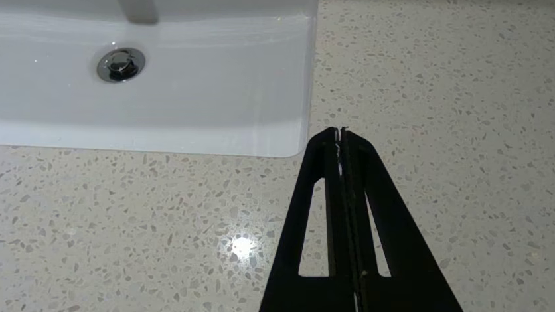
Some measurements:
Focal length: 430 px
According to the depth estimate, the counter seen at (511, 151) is 25.5 cm from the camera.
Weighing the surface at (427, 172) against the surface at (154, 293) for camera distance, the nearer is the surface at (154, 293).
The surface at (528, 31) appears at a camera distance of 31.8 cm.
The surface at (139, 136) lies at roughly 39.9 cm from the camera.
